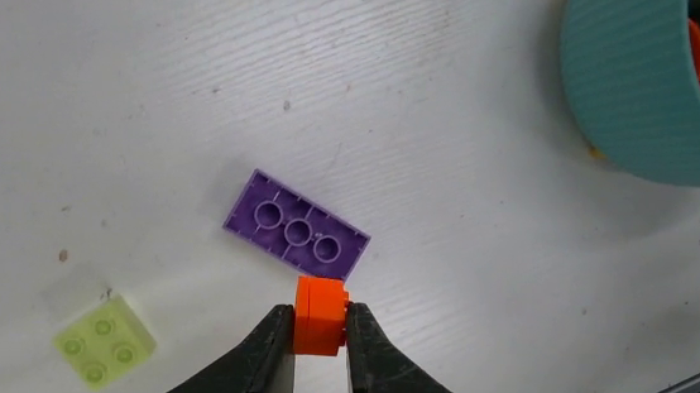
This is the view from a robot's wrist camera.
Question: If this photo were flipped vertically, top to bottom, would the pale green brick at pixel column 109, row 341 be on the left or right side of the orange-red lego at pixel column 322, row 297?
Answer: Left.

Question: After turning this image a quarter turn clockwise, is the orange-red lego at pixel column 322, row 297 below or above the pale green brick at pixel column 109, row 341?
Answer: Below.

Question: Could the robot's hand more easily wrap fully around the orange-red lego at pixel column 322, row 297 than around the pale green brick at pixel column 109, row 341?
Answer: Yes.

Question: Which would use up more space in a suitcase: the orange-red lego at pixel column 322, row 297 or the pale green brick at pixel column 109, row 341?
Answer: The pale green brick.

